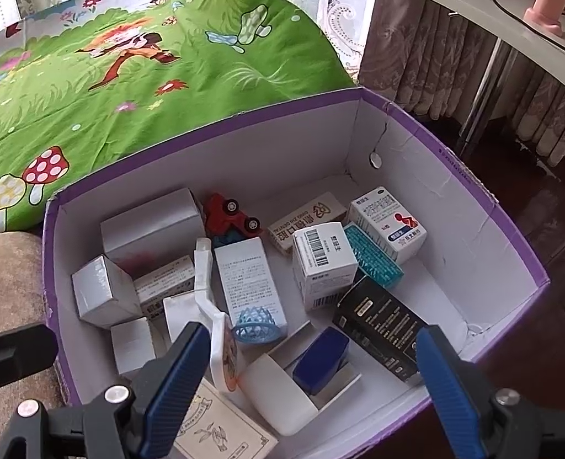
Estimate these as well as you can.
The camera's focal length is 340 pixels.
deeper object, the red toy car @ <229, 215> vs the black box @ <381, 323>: The red toy car.
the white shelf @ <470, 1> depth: 290 millimeters.
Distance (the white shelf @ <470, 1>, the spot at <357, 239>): 320 millimeters.
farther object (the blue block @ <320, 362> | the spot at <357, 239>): The spot at <357, 239>.
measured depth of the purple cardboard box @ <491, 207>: 217 millimeters.
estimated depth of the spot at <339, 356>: 237 millimeters.
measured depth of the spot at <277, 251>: 319 millimeters.
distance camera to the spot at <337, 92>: 288 millimeters.
